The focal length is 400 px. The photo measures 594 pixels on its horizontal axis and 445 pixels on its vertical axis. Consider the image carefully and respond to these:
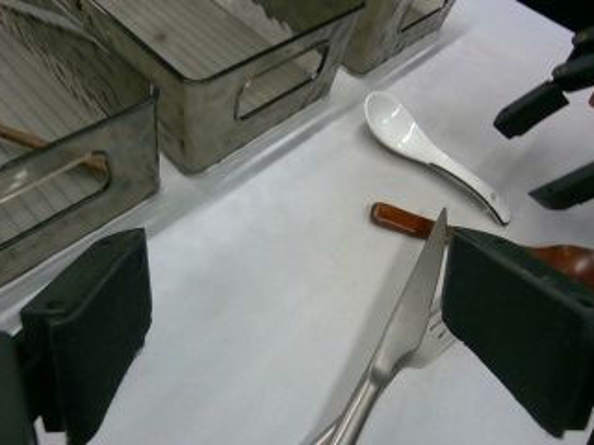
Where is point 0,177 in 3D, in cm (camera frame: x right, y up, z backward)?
(-11.5, 1.8, -14.7)

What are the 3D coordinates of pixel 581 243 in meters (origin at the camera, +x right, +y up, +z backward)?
(0.206, -0.015, -0.308)

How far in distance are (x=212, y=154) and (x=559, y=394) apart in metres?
0.220

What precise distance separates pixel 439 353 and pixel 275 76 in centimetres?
23.4

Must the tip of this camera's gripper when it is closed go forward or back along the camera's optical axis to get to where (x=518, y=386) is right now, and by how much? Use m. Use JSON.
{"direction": "back", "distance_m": 0.033}

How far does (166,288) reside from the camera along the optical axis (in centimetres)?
21.5

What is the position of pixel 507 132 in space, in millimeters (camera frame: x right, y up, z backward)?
(149, 64, -298)

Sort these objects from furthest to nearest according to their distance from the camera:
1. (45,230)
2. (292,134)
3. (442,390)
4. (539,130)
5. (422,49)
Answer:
(422,49), (539,130), (292,134), (442,390), (45,230)

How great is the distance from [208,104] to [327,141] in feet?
0.372

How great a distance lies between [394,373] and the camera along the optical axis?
0.217 meters

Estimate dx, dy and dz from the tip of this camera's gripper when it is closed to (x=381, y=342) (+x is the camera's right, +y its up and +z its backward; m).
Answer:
(0.044, -0.055, -0.102)

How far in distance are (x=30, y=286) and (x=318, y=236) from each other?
0.164 meters

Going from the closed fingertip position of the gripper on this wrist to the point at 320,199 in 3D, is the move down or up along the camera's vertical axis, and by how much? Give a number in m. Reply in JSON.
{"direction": "up", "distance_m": 0.023}

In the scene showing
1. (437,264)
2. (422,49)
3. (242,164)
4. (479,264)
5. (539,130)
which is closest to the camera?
(479,264)

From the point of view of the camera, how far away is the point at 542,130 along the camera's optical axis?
37.3 centimetres

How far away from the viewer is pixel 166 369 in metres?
0.194

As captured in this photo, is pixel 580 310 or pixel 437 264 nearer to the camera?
pixel 580 310

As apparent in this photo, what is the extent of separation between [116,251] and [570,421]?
0.090m

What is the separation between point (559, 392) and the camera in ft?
0.237

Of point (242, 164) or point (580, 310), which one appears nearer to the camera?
point (580, 310)

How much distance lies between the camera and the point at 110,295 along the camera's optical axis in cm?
7.4

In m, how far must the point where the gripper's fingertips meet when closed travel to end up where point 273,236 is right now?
0.136

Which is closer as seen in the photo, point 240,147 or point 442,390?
point 442,390

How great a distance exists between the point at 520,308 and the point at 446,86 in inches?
13.43

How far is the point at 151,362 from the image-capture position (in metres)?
0.194

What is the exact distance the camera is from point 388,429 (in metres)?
0.205

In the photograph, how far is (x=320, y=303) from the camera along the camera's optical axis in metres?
0.233
